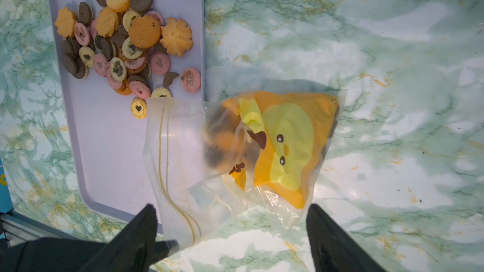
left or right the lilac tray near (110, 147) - left
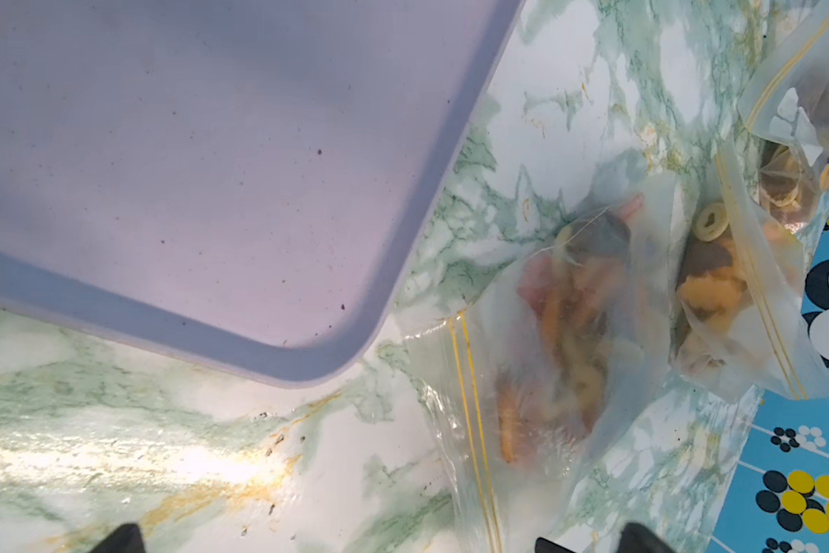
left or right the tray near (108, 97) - left
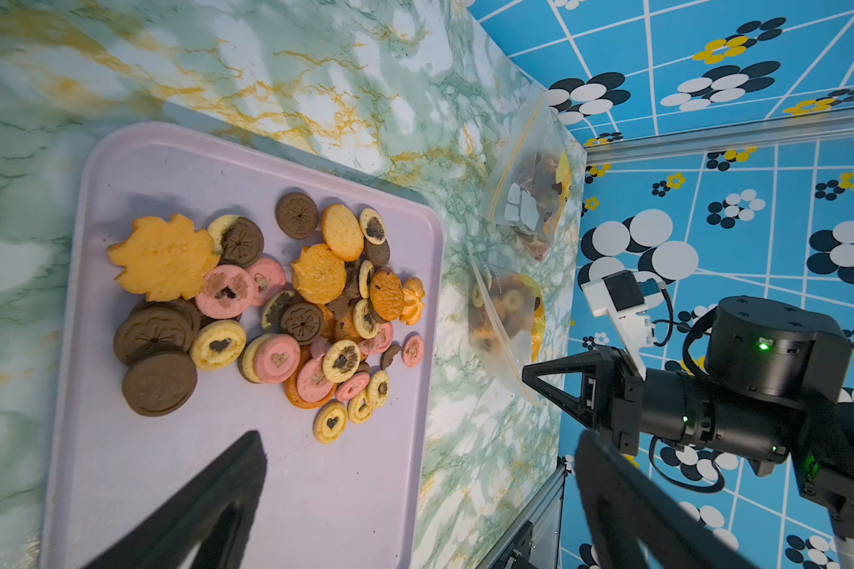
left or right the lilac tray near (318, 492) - left
